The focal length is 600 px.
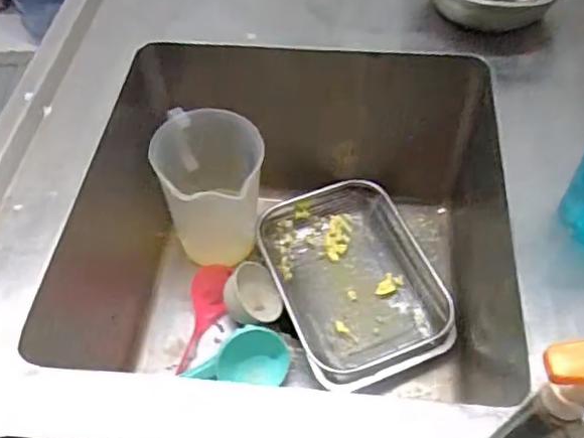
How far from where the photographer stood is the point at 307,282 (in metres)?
0.90

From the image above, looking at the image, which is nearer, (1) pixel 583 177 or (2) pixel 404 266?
(1) pixel 583 177

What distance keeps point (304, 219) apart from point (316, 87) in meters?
0.21

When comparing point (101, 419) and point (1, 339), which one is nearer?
point (101, 419)

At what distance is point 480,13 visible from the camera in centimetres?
74.4

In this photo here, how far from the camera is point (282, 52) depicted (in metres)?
0.79

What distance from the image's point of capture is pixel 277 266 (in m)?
0.91

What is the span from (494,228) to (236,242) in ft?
1.30

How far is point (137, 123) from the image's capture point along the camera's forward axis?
0.82m

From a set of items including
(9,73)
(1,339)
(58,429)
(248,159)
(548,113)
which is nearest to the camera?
(58,429)

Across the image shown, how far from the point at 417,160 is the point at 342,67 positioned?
0.20 m

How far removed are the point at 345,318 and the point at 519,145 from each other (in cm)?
34.1

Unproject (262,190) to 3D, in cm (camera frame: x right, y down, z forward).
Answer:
(-4.7, -4.5, 95.3)

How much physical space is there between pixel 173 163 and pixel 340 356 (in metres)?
0.37

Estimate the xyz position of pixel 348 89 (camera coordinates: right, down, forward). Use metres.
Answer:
(0.079, -0.181, 0.836)

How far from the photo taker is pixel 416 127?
87.3 centimetres

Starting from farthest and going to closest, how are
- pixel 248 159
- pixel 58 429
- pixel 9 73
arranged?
pixel 9 73 → pixel 248 159 → pixel 58 429

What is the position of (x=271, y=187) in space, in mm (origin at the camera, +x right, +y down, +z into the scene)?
(-34, -52, 993)

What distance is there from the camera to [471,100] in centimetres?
81.6

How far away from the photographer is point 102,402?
1.667 feet

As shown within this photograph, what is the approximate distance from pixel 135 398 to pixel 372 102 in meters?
0.53

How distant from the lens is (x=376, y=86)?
0.82 metres

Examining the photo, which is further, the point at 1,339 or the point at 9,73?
the point at 9,73
